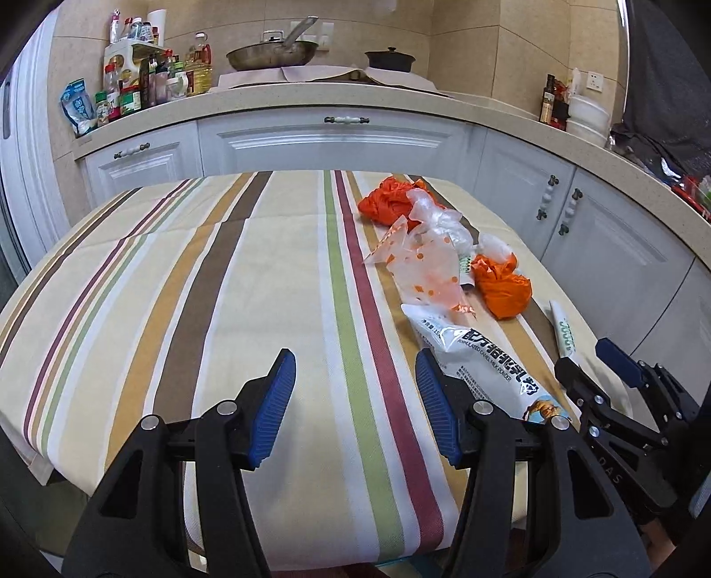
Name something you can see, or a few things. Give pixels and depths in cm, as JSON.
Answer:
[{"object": "striped cloth", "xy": [177, 289], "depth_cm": 20.9}, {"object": "crumpled orange plastic bag", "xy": [502, 284], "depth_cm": 19.9}]

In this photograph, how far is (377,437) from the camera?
13.2cm

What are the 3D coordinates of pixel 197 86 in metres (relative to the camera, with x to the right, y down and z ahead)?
(-0.557, -0.703, 0.642)

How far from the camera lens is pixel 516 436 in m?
0.07

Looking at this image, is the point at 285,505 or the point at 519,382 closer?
the point at 285,505

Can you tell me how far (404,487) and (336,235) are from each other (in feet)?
0.80

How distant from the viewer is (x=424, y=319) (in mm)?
174

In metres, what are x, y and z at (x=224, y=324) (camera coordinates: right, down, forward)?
(-0.098, 0.027, 0.185)

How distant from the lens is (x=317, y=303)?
21.0cm

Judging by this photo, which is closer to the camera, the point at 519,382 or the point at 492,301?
the point at 519,382

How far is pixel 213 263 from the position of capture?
239 mm

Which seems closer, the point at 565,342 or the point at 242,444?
the point at 242,444

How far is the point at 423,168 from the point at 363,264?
0.67m

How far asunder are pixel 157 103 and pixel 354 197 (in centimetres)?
69.8

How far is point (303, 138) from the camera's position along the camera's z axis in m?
0.64

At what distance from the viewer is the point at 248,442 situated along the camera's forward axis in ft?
0.21

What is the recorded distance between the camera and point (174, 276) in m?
0.22

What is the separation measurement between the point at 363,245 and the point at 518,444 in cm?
23.7
